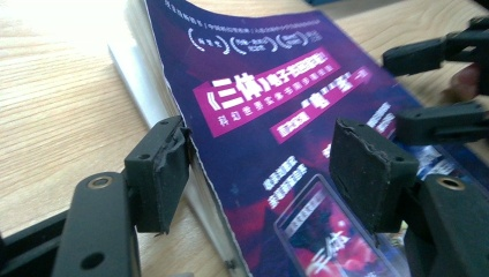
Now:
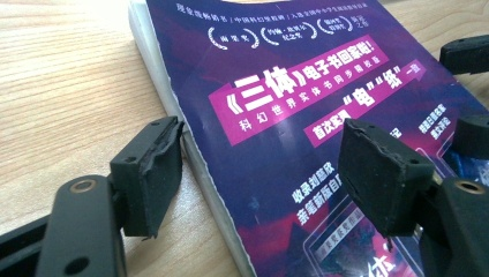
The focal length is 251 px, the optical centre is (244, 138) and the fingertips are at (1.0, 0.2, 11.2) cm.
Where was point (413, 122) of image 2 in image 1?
[362, 119]
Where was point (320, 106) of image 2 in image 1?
[282, 109]
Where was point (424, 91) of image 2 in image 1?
[371, 93]
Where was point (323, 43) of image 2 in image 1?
[283, 55]
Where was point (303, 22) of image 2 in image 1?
[265, 37]
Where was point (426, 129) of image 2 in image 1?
[374, 124]
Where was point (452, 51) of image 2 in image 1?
[391, 57]
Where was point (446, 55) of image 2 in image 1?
[387, 61]
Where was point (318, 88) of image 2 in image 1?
[280, 93]
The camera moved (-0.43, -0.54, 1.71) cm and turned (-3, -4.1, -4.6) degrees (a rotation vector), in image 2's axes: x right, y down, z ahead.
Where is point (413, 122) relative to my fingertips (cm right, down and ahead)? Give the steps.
In image 1: (362, 119)
Lens distortion: small
With the camera's turn undone = (362, 119) rotated by (3, 4.1, 4.6) degrees = (387, 115)
Parallax in x = 387 - 413 = -26 px
Pixels from centre = 387 - 244 = 143 px
Depth = (focal length * move right - pixels from centre * move ahead) / parallax = (251 * (-0.43) - 143 * 1.71) / (-26) = (-107.93 - 244.53) / (-26) = -352.46 / (-26) = 13.6 cm
Right of the camera = (x - centre x) * depth / focal length = (413 - 244) * 13.6 / 251 = 9.2 cm
Down from the camera = (y - centre y) * depth / focal length = (122 - 138) * 13.6 / 251 = -0.9 cm
Offset = (right, down, depth) - fingertips = (9.2, -0.9, 13.6) - (1.0, 0.2, 11.2) = (8.2, -1.1, 2.4) cm
Between the fingers? no
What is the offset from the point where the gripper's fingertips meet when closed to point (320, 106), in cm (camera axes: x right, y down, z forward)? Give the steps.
In image 1: (282, 109)
Lens distortion: small
With the camera's turn undone = (282, 109) rotated by (3, 4.1, 4.6) degrees = (304, 99)
Parallax in x = 304 - 320 = -16 px
Pixels from centre = 304 - 244 = 60 px
Depth = (focal length * move right - pixels from centre * move ahead) / parallax = (251 * (-0.43) - 60 * 1.71) / (-16) = (-107.93 - 102.6) / (-16) = -210.53 / (-16) = 13.2 cm
Right of the camera = (x - centre x) * depth / focal length = (320 - 244) * 13.2 / 251 = 4.0 cm
Down from the camera = (y - centre y) * depth / focal length = (106 - 138) * 13.2 / 251 = -1.7 cm
Offset = (right, down, depth) - fingertips = (4.0, -1.7, 13.2) - (1.0, 0.2, 11.2) = (3.0, -1.9, 2.0) cm
Between the fingers? no
